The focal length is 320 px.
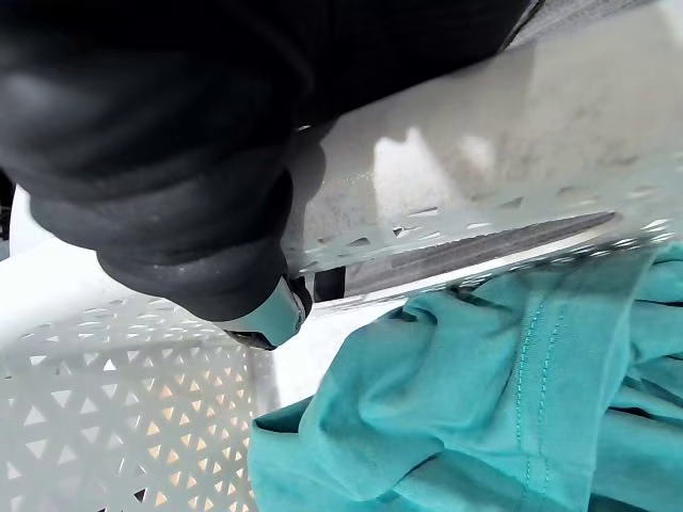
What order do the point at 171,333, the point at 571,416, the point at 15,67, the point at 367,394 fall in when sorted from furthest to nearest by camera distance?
1. the point at 171,333
2. the point at 367,394
3. the point at 571,416
4. the point at 15,67

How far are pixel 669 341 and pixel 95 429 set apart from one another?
26.4 cm

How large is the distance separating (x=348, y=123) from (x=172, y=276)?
4.9cm

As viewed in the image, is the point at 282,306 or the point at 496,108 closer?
the point at 496,108

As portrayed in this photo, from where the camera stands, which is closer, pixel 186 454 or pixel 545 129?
pixel 545 129

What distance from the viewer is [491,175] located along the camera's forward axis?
6.8cm

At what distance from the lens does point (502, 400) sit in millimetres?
119

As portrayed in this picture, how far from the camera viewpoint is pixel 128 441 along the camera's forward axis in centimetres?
18.5

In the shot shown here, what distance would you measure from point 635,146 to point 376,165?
0.05 meters

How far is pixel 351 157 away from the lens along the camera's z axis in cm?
6.9

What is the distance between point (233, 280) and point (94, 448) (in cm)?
17.3

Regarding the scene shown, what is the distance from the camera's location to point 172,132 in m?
0.05

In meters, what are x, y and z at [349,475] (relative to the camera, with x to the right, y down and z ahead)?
(0.007, 0.085, 0.133)

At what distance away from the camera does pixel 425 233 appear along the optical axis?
0.08 meters

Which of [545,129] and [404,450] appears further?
[404,450]

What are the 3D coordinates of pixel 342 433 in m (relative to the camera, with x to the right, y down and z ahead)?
(0.004, 0.071, 0.138)

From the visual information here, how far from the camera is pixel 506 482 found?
0.12m

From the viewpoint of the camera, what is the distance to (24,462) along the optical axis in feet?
0.48

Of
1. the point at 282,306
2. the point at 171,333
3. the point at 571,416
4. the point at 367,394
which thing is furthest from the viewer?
the point at 171,333

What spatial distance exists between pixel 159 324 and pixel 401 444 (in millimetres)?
116

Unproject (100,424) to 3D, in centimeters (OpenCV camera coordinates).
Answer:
(-12.9, 8.6, 17.8)

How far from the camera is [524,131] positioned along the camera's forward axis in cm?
6.4

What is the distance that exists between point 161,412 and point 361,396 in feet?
0.47
